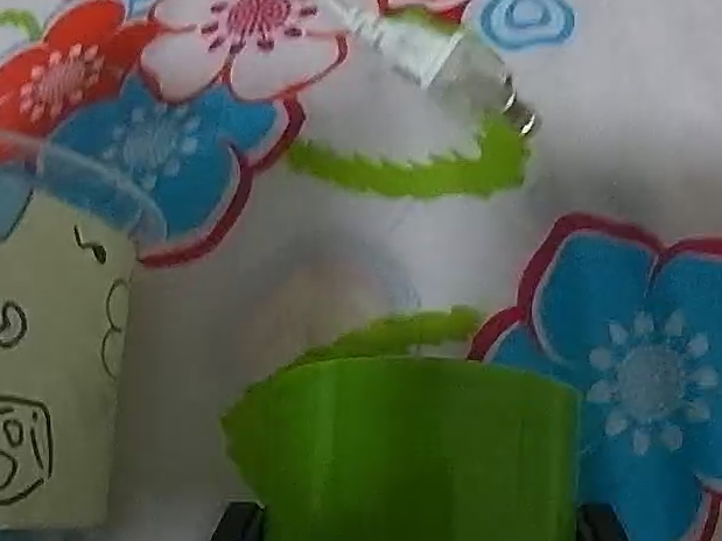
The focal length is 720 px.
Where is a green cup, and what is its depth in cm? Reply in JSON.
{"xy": [420, 486], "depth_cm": 9.6}
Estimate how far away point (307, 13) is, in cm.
18.8
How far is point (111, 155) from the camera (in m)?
0.177
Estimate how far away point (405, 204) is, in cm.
16.3
